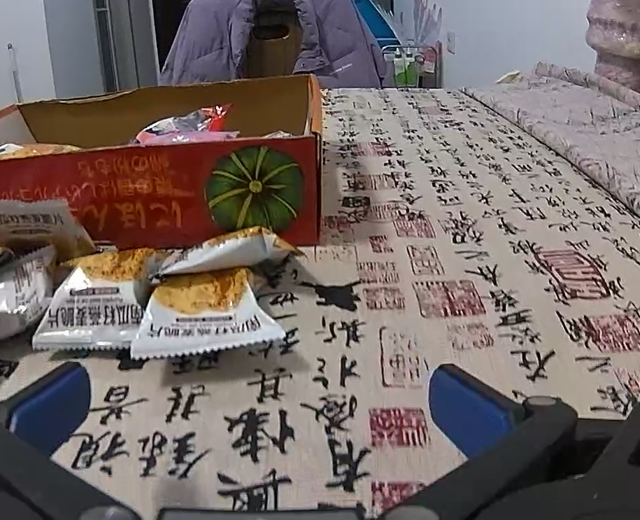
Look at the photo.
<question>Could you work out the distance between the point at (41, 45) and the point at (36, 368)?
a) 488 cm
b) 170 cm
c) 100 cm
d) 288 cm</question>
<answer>d</answer>
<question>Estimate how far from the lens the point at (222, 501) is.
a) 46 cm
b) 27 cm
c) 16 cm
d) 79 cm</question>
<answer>c</answer>
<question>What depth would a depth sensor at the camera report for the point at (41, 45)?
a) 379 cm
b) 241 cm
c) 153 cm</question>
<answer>b</answer>
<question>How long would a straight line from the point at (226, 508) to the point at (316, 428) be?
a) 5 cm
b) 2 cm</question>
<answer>a</answer>
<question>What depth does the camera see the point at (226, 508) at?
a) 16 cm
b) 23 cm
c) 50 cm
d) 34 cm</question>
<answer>a</answer>
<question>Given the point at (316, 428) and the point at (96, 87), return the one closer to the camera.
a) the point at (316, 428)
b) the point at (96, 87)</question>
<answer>a</answer>
